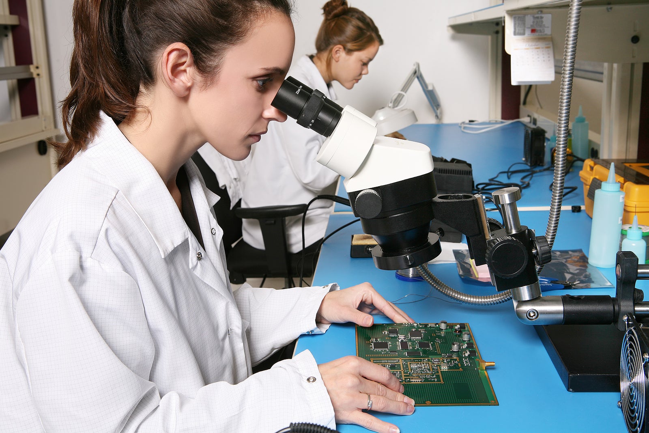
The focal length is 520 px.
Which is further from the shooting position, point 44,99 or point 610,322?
point 44,99

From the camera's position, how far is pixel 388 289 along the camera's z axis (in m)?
1.15

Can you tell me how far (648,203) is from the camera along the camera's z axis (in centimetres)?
129

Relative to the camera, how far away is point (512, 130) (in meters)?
2.94

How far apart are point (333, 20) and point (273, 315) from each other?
1.66 m

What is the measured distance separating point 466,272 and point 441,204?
48cm

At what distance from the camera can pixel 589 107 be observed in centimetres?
299

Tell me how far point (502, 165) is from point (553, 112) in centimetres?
128

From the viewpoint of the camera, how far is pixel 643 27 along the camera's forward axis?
5.34ft

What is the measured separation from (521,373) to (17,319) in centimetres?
73

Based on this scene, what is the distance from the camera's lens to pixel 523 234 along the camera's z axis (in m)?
0.73

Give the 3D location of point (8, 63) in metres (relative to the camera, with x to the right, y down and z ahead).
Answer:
(-1.83, -0.89, 3.00)

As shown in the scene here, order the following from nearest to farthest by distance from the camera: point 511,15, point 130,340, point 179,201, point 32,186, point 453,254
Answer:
1. point 130,340
2. point 179,201
3. point 453,254
4. point 511,15
5. point 32,186

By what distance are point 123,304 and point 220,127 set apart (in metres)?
0.33

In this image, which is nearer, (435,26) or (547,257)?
(547,257)

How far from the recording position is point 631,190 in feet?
4.25

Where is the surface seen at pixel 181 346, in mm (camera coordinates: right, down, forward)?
(-217, 197, 783)

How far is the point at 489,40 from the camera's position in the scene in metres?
3.19

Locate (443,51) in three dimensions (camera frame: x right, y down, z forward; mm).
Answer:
(745, -1037, 3244)

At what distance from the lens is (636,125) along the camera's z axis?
6.00 ft

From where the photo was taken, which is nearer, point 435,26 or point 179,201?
point 179,201

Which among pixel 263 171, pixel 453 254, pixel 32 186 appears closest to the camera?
pixel 453 254

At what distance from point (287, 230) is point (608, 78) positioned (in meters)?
1.31
